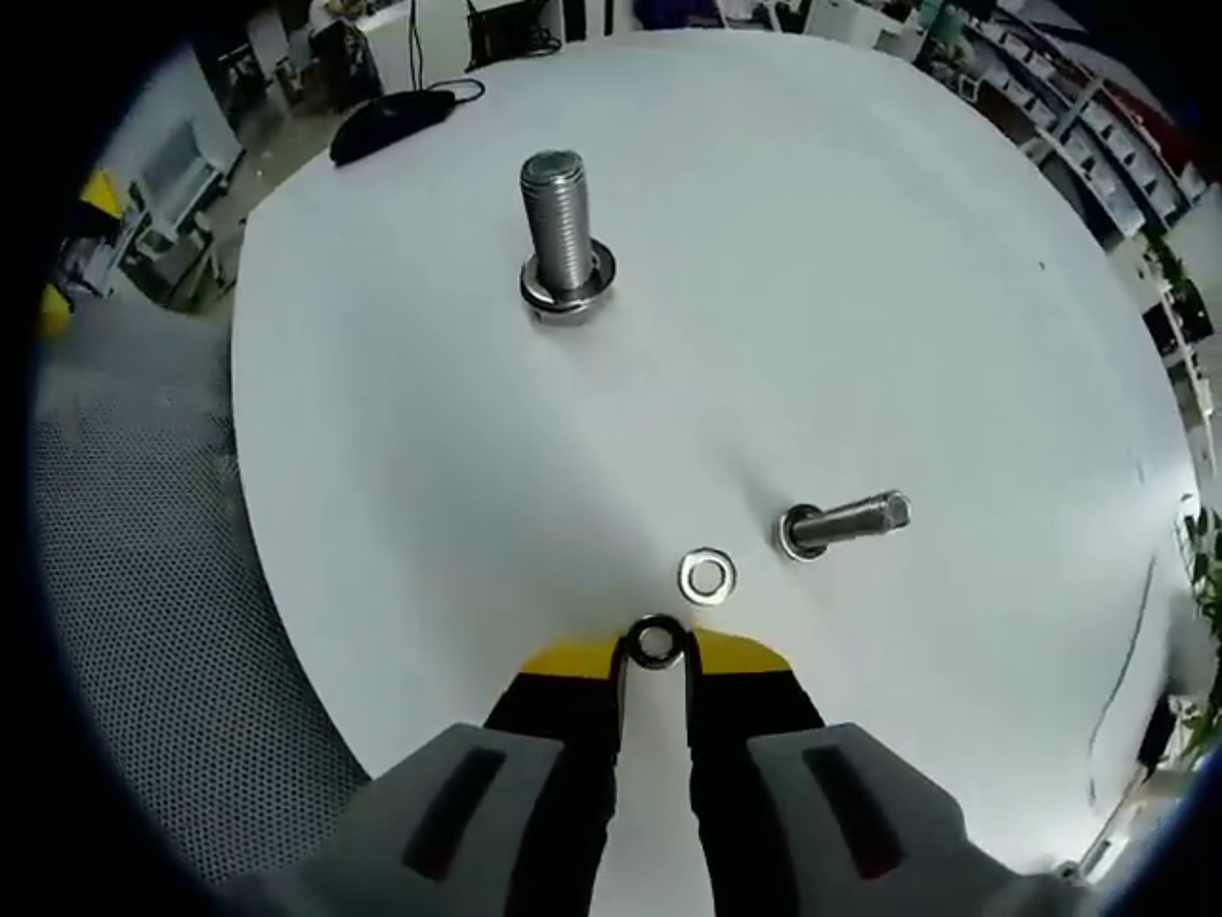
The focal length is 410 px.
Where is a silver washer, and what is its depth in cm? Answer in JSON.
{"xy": [707, 574], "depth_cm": 12.7}
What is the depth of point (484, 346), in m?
0.147
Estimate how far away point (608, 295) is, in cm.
15.4
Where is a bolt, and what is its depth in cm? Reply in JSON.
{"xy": [842, 524], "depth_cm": 9.4}
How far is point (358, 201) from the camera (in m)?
0.178
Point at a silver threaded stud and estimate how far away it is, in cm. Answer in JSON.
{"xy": [560, 230], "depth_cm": 10.9}
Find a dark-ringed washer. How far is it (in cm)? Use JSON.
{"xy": [655, 642], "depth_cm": 12.0}
